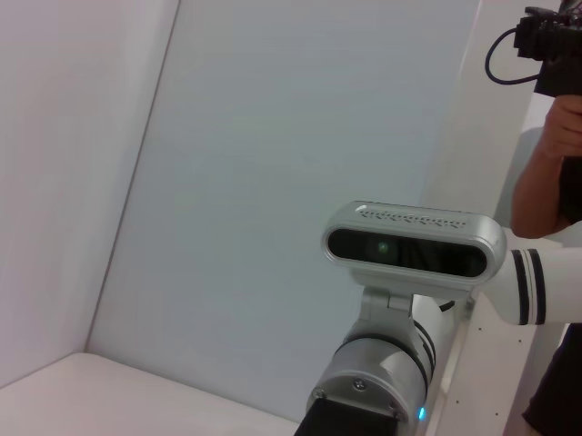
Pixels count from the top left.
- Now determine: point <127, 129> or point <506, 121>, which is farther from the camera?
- point <506, 121>
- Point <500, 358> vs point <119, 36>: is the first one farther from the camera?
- yep
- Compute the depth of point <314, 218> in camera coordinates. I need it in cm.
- 72.6 cm
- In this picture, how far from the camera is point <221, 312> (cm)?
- 75.3 cm
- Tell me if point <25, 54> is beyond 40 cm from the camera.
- yep
